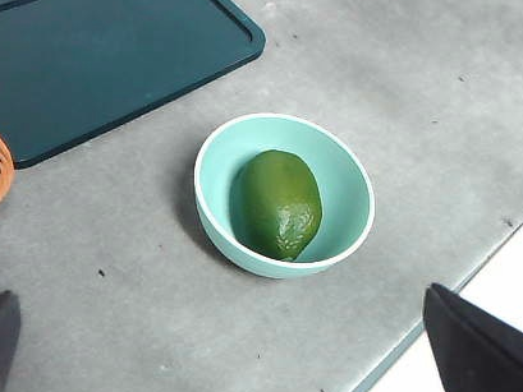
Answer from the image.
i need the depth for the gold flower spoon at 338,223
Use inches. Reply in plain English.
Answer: I don't see a gold flower spoon.
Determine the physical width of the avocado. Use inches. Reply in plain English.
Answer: 2.1 inches, roughly.
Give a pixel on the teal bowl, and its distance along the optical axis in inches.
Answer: 215,165, 16.1 inches
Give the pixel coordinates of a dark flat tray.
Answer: 81,49
